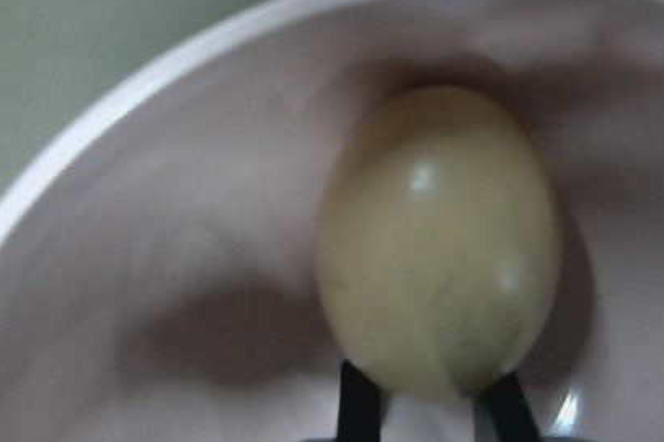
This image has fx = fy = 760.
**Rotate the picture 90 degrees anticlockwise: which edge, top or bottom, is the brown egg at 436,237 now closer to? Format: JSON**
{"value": "top"}

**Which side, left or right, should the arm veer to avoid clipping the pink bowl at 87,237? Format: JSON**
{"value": "right"}

